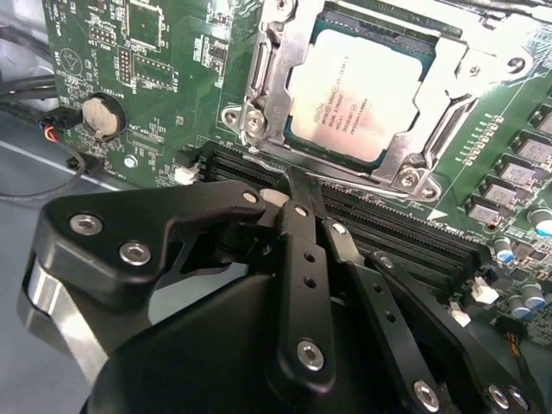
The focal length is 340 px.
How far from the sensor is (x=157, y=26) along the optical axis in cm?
14.4

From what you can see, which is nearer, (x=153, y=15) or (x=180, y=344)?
(x=180, y=344)

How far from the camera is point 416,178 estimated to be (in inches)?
5.63

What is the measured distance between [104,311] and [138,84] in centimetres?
12.8

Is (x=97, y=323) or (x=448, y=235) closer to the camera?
(x=97, y=323)

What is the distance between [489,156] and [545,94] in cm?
2.7

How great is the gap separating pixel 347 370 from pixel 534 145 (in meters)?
0.109

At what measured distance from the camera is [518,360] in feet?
0.557

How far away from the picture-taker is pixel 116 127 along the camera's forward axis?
17.3 centimetres

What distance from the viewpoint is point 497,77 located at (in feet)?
0.385

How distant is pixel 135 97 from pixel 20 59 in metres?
0.088

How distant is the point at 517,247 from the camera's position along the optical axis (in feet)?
0.496

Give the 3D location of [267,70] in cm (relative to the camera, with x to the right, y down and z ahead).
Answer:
(-0.3, -5.4, 13.5)

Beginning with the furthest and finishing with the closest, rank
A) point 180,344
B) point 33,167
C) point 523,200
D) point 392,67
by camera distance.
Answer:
point 33,167 > point 523,200 > point 392,67 > point 180,344

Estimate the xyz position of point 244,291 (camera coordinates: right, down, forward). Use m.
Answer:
(-0.007, 0.021, 0.081)

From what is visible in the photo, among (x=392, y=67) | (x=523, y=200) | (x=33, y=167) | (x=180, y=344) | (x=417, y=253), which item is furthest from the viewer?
(x=33, y=167)

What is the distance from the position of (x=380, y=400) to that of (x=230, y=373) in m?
0.031

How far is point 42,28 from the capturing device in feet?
0.585

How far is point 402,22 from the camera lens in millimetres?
114

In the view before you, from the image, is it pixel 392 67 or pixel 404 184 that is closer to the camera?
pixel 392 67

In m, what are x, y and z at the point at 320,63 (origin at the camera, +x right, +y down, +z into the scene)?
(0.017, -0.053, 0.126)

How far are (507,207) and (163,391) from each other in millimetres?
151

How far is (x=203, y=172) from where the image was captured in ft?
0.548
